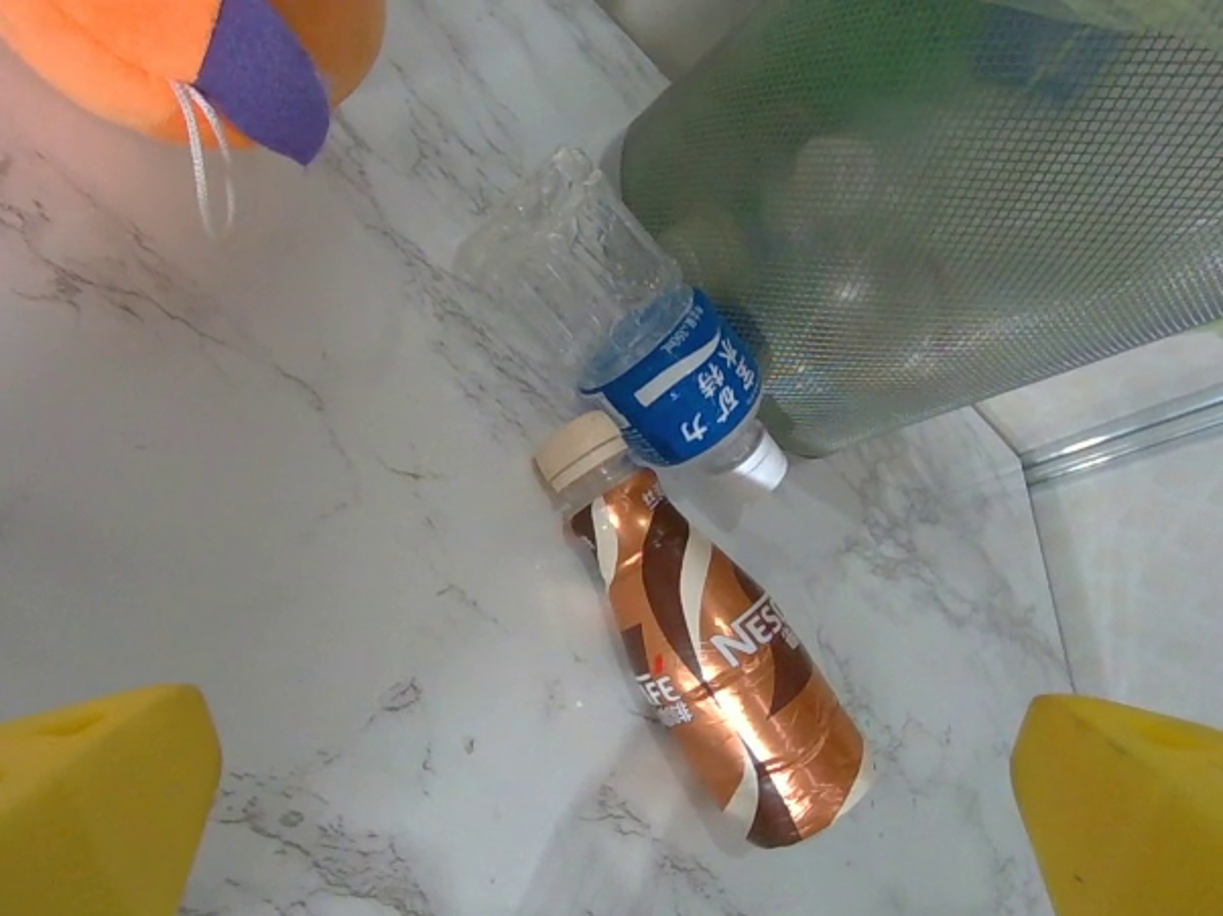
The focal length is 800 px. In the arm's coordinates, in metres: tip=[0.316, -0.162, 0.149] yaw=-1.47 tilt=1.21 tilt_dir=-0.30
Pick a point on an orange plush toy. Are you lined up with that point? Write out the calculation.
Orange plush toy: pixel (161, 61)
Where the gripper would land, going straight down: (177, 819)
Gap right in the picture ≈ -0.066 m
Gap up in the picture ≈ 0.146 m
Picture right, in the arm's axes = (cos(yaw), sin(yaw)) = (cos(-1.47), sin(-1.47)) = (0.101, -0.995)
Picture up, in the arm's axes = (-sin(yaw), cos(yaw)) = (0.995, 0.101)
Move = gap right × picture right + gap up × picture up = -0.066 × (0.101, -0.995) + 0.146 × (0.995, 0.101) = (0.139, 0.080) m
Goal = tip + move = (0.316, -0.162) + (0.139, 0.080) = (0.455, -0.082) m
Distance to move = √(0.139² + 0.080²) = 0.160 m
Lined up (within 0.02 m)? 0.160 ≥ 0.02, so no
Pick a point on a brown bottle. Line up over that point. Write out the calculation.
Brown bottle: pixel (722, 671)
Where the gripper would land, going straight down: (177, 819)
Gap right in the picture ≈ 0.142 m
Gap up in the picture ≈ 0.057 m
Picture right, in the arm's axes = (cos(yaw), sin(yaw)) = (cos(-1.47), sin(-1.47)) = (0.101, -0.995)
Picture up, in the arm's axes = (-sin(yaw), cos(yaw)) = (0.995, 0.101)
Move = gap right × picture right + gap up × picture up = 0.142 × (0.101, -0.995) + 0.057 × (0.995, 0.101) = (0.071, -0.136) m
Goal = tip + move = (0.316, -0.162) + (0.071, -0.136) = (0.387, -0.298) m
Distance to move = √(0.071² + (-0.136)²) = 0.153 m
Already lined up (within 0.02 m)? 0.153 ≥ 0.02, so no
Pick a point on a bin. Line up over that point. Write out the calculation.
Bin: pixel (937, 224)
Where the gripper would land, going straight down: (177, 819)
Gap right in the picture ≈ 0.159 m
Gap up in the picture ≈ 0.208 m
Picture right, in the arm's axes = (cos(yaw), sin(yaw)) = (cos(-1.47), sin(-1.47)) = (0.101, -0.995)
Picture up, in the arm's axes = (-sin(yaw), cos(yaw)) = (0.995, 0.101)
Move = gap right × picture right + gap up × picture up = 0.159 × (0.101, -0.995) + 0.208 × (0.995, 0.101) = (0.223, -0.137) m
Goal = tip + move = (0.316, -0.162) + (0.223, -0.137) = (0.539, -0.299) m
Distance to move = √(0.223² + (-0.137)²) = 0.262 m
Already lined up (within 0.02 m)? 0.262 ≥ 0.02, so no
